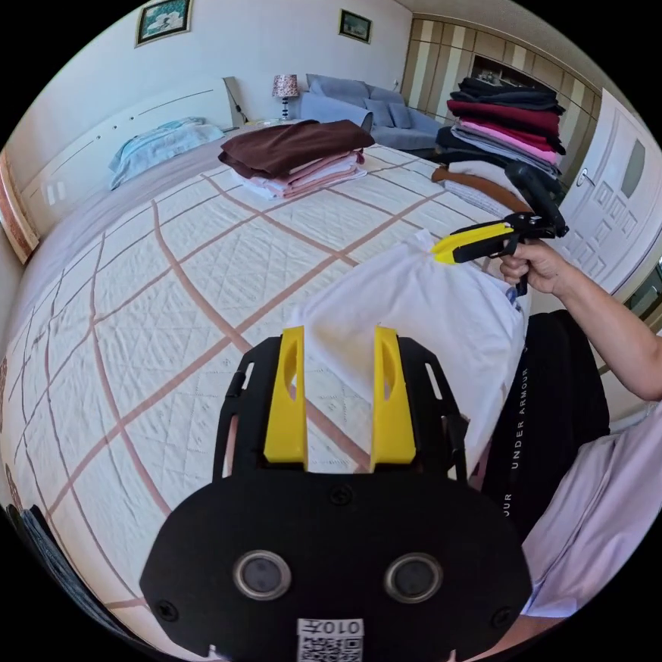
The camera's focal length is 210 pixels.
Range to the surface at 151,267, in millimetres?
Roughly 281 millimetres.
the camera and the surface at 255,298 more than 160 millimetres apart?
yes
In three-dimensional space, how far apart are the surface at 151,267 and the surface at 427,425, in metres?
Somewhere around 0.433 metres.
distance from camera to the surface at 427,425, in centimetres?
6.8 centimetres.
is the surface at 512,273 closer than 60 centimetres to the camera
yes
